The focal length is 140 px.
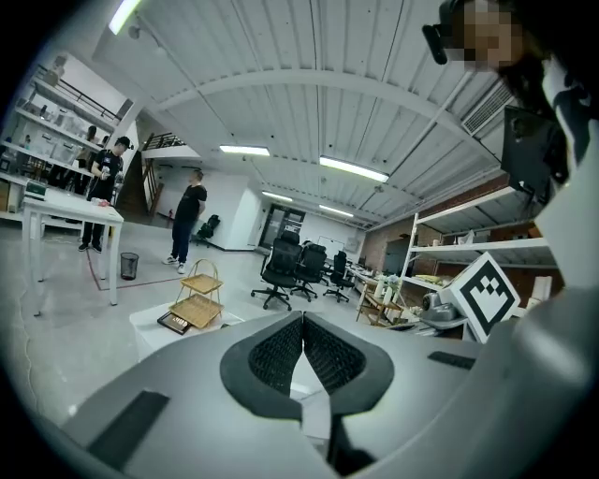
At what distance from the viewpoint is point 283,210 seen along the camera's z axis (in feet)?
17.61

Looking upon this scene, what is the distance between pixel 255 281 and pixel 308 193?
11.390 feet

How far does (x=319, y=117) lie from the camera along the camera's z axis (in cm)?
168.8

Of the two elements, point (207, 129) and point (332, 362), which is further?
point (207, 129)

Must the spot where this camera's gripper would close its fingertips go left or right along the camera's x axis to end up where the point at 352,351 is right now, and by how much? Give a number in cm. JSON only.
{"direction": "right", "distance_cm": 1.8}

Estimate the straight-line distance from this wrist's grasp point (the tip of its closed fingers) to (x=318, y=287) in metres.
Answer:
3.79

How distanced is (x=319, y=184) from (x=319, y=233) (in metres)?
1.78

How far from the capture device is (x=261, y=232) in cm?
556.6

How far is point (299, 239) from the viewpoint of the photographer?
2414 millimetres

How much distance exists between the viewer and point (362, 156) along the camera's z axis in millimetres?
2210

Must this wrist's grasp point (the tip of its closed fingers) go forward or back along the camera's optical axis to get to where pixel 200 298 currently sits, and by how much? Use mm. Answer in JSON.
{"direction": "forward", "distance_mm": 623}

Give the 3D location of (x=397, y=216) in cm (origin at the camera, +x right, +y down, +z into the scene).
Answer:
(256.3, -66.4, 333.1)

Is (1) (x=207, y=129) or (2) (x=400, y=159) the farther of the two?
(1) (x=207, y=129)

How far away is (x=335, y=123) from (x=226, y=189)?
13.856 ft

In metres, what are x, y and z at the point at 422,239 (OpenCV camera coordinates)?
(2.321, -0.025, 2.223)

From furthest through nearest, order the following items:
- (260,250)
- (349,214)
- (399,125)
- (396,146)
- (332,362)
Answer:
(260,250)
(349,214)
(396,146)
(399,125)
(332,362)

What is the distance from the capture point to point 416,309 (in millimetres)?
1299

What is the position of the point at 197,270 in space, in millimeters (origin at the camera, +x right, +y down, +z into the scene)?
(-1852, 530, 2167)

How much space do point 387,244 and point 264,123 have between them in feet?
11.50

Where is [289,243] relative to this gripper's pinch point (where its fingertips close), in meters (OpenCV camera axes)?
(-0.211, -0.011, 2.289)

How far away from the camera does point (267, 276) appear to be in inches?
76.45

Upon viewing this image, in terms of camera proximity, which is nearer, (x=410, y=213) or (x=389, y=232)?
(x=410, y=213)

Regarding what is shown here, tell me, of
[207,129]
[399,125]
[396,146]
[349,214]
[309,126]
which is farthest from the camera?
[349,214]

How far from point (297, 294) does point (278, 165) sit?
3257 millimetres

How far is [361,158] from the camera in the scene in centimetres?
226.2

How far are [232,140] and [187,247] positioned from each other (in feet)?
8.77

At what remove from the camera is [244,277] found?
2.75 meters
